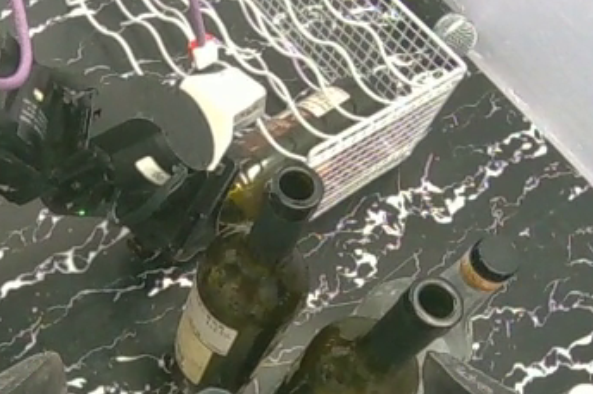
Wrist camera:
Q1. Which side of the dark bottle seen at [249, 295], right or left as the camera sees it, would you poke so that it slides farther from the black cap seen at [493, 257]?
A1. right

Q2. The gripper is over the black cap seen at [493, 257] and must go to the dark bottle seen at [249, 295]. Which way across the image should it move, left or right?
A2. left

